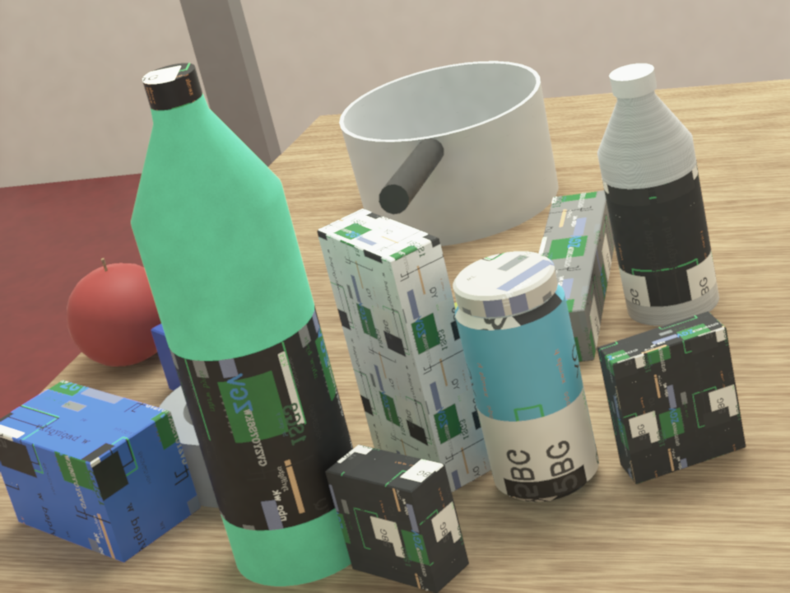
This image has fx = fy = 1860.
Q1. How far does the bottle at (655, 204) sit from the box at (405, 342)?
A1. 236 millimetres.

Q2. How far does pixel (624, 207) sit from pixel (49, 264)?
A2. 3030 millimetres.

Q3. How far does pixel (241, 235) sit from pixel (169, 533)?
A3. 264 millimetres.

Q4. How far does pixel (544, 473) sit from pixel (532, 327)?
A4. 97 millimetres.

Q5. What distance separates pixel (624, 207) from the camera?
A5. 1267 millimetres.

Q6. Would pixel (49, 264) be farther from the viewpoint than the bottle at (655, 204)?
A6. Yes.

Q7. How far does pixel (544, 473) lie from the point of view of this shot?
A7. 1112 millimetres.

